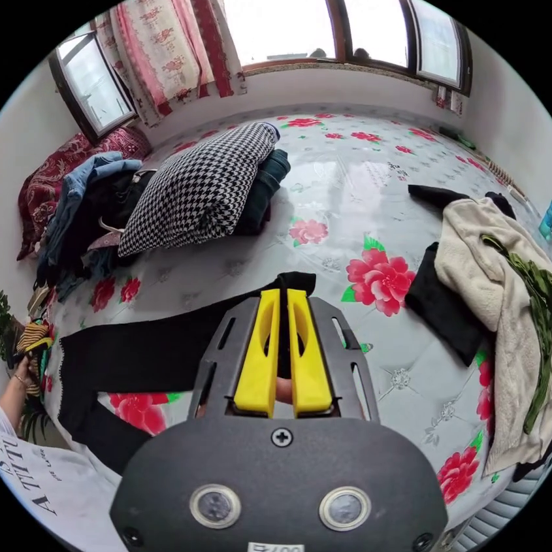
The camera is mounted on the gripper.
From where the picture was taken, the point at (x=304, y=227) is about 37.9 centimetres away.
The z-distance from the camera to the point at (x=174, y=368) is 25.6 centimetres.
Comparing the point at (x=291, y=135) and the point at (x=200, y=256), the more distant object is the point at (x=291, y=135).
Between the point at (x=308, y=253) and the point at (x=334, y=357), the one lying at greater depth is the point at (x=308, y=253).
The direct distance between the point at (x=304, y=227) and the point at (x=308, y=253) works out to 7.1 centimetres.
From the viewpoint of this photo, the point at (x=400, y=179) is 44.4 centimetres away.
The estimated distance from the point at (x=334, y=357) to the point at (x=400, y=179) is 61.3 centimetres.
